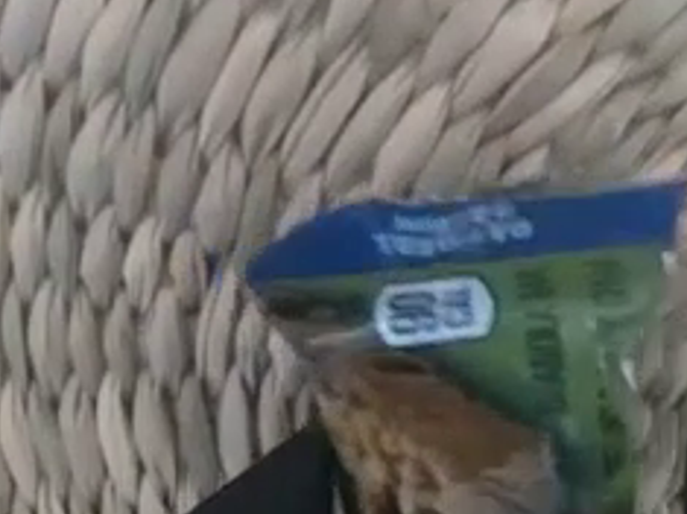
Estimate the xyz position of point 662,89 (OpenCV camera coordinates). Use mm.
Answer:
(32, -17, 93)

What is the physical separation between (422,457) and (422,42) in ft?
0.132

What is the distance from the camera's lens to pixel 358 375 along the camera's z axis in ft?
0.299

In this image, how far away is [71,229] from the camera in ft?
0.329

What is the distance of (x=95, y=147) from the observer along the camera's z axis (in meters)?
0.097

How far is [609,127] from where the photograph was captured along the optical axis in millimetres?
95

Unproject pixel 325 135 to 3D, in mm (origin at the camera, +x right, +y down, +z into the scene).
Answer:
(-2, -12, 96)

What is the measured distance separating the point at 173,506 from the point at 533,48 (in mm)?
67

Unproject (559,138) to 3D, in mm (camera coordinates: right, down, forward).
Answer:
(22, -12, 96)

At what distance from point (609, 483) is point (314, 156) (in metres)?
0.044

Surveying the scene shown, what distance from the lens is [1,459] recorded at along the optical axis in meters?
0.111

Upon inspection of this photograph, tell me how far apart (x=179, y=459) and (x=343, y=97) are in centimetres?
4.7

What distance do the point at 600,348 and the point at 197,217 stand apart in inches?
1.70

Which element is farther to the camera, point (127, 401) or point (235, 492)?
point (127, 401)

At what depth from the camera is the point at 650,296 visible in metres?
0.086

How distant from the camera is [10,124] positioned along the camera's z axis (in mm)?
96

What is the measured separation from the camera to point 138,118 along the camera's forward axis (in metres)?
0.096

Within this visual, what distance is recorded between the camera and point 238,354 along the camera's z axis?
4.14 inches
